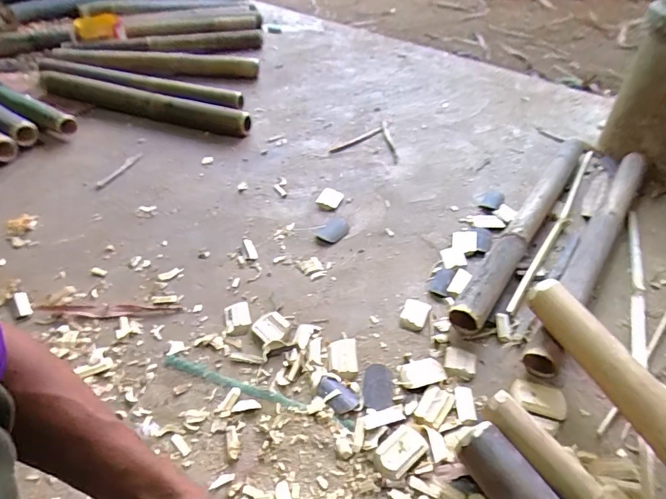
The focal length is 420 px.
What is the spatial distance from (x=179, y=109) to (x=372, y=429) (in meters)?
0.89

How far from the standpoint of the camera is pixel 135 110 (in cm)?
111.7

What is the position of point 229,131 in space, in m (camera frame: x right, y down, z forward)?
(-0.258, -0.294, 1.043)

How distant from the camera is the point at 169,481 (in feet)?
1.24

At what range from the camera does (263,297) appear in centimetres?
69.2

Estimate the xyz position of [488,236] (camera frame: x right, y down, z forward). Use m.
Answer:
(0.289, -0.024, 0.779)

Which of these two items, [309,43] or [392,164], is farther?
[309,43]

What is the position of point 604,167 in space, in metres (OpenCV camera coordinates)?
(0.618, -0.187, 0.951)

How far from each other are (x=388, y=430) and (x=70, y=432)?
1.130ft

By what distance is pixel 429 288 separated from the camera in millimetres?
698

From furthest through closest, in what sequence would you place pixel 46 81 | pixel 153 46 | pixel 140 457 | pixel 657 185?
pixel 153 46
pixel 46 81
pixel 657 185
pixel 140 457

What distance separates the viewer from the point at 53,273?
742mm

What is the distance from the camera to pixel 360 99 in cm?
118.9

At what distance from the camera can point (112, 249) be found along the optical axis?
0.77 meters

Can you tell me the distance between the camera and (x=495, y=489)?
438 millimetres

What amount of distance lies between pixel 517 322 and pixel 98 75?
118.4cm

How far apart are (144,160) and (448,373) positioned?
0.81m

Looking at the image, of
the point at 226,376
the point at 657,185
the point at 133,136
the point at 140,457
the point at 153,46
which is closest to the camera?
the point at 140,457

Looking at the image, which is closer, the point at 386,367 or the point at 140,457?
the point at 140,457

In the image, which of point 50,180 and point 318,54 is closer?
point 50,180

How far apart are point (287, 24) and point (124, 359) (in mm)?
1293

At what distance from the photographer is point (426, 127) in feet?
3.63

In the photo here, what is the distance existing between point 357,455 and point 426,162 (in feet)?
2.25
